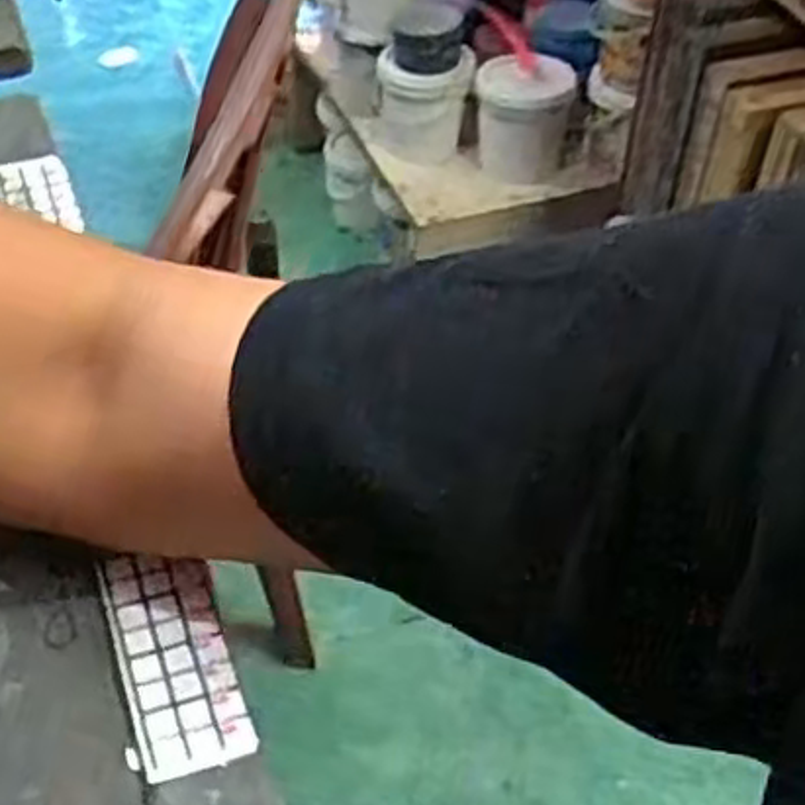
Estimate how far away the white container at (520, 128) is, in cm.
162.4
